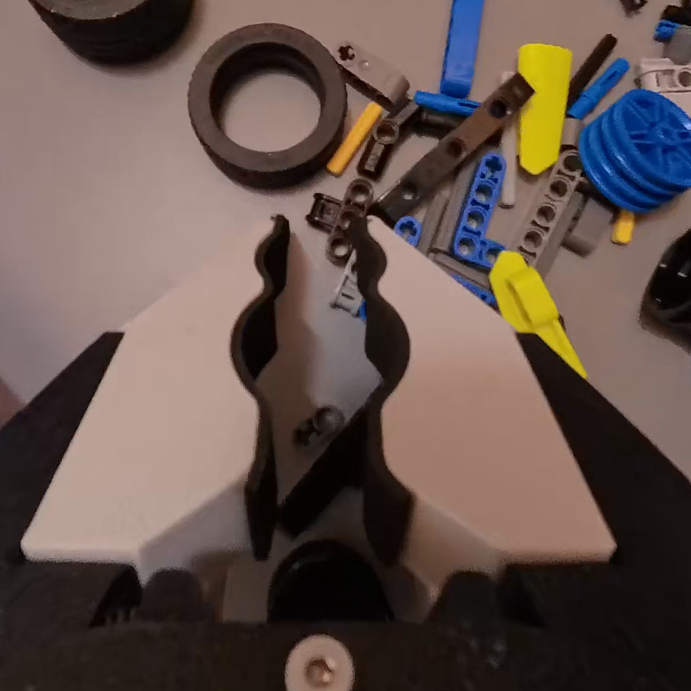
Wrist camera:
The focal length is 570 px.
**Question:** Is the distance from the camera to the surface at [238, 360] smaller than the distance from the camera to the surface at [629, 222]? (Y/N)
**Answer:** Y

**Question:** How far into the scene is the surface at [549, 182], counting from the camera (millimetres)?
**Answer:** about 156mm

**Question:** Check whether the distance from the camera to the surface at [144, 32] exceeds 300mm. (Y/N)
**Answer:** N

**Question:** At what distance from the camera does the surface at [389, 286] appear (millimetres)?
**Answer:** about 107mm

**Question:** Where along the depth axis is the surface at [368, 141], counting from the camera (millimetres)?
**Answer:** about 155mm

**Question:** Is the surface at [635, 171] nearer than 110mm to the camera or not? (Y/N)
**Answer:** N

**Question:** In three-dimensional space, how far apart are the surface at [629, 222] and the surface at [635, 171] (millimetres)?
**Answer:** about 21mm

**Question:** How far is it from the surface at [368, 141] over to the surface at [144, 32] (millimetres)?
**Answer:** about 68mm

